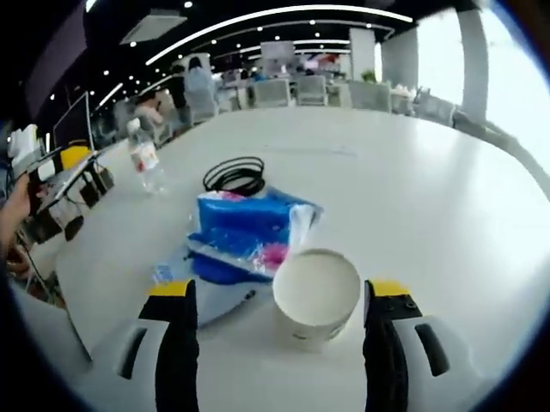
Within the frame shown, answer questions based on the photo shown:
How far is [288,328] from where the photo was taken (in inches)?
3.74

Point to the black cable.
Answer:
[234, 176]

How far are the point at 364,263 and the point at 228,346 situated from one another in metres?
0.166

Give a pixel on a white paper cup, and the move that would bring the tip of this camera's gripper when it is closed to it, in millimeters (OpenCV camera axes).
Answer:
(315,294), offset (10, -3, -35)

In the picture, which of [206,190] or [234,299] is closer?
[234,299]

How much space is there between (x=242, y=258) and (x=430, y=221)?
273mm

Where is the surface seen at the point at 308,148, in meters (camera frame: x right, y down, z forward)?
(0.072, -0.131, 0.426)

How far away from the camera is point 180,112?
8.554 feet

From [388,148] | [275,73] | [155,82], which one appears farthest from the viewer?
[155,82]

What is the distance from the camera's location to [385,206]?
0.805 feet

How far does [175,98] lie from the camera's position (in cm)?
255.2

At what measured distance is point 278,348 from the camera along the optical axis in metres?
0.123

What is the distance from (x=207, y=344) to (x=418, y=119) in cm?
116.9

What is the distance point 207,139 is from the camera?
0.595 metres

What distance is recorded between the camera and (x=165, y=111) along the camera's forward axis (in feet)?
7.183

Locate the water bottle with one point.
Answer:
[143, 156]

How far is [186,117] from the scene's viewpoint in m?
2.602

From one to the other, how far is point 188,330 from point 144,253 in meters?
0.231

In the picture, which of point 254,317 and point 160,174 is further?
point 160,174

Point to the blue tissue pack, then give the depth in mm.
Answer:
(249, 232), 194 mm

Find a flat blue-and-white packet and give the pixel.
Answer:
(202, 296)

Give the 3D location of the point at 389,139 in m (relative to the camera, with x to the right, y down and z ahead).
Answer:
(0.335, -0.191, 0.453)
